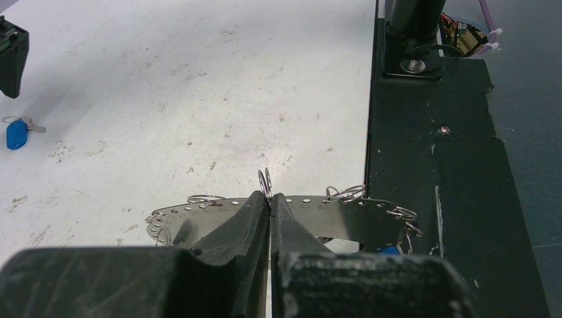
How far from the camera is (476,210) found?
0.26 metres

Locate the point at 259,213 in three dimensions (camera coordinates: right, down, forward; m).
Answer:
(-0.008, 0.020, 0.111)

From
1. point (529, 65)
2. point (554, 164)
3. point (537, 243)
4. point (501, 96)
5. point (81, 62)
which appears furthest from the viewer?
point (81, 62)

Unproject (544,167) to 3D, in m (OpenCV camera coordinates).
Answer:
(0.256, 0.009, 0.282)

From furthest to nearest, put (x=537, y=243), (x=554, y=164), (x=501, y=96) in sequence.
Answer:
(x=501, y=96), (x=554, y=164), (x=537, y=243)

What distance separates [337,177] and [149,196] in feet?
0.63

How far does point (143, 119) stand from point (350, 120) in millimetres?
252

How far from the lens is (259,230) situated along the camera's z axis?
10.1 cm

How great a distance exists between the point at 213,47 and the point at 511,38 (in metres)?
0.42

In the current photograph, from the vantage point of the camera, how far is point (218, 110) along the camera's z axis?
1.186 feet

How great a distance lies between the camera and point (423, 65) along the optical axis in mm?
374

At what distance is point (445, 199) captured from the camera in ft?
0.89

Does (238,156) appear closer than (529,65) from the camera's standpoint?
Yes

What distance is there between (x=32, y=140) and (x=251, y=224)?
395mm

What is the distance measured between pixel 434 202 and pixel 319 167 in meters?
0.11

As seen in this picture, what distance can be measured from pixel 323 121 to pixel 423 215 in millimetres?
145

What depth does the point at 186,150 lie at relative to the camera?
328 millimetres

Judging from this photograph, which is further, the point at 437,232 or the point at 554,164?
the point at 554,164

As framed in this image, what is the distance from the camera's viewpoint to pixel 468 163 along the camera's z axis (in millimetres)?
291

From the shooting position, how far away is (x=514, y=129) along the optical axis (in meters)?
0.31

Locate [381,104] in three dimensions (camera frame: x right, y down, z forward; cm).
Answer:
(11.8, -6.5, 34.7)

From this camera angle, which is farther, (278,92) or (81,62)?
(81,62)

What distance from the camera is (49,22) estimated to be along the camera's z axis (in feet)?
1.73
